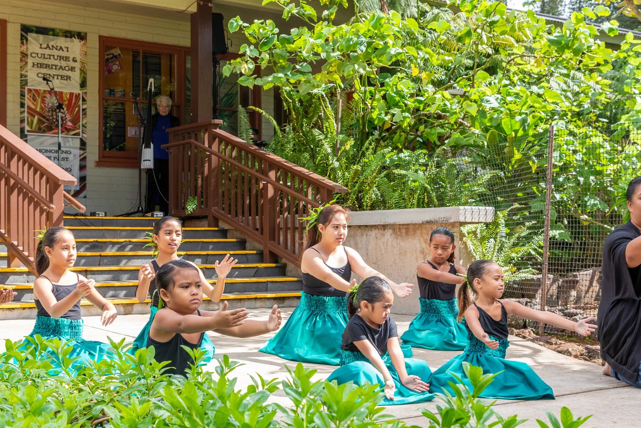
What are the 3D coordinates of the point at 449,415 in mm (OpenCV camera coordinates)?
(305, 476, 1863)

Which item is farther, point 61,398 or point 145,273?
point 145,273

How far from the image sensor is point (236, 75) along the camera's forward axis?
43.9 feet

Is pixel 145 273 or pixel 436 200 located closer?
pixel 145 273

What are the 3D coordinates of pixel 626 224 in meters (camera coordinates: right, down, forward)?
(1.96, 0.07, 5.05)

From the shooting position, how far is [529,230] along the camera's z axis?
28.7 ft

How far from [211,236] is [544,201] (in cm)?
423

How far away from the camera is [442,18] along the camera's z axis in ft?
36.3

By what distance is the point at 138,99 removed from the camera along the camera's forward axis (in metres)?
12.4

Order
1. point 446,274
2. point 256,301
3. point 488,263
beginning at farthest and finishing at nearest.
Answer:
point 256,301 → point 446,274 → point 488,263

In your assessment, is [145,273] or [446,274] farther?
[446,274]

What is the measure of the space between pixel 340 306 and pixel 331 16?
495 centimetres

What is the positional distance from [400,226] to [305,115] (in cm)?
287

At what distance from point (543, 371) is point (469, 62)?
5.92 metres

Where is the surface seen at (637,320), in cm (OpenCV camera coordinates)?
(199, 67, 499)

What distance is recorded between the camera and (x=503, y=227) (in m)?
8.25

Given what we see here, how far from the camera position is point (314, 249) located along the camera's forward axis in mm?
5934

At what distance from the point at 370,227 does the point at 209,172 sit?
8.19 feet

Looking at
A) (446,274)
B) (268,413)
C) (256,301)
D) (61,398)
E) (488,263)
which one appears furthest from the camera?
(256,301)

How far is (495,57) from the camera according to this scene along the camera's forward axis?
10.5 m

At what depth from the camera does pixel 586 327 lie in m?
4.37

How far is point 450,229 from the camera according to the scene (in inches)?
311

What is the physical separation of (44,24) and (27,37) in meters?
0.34
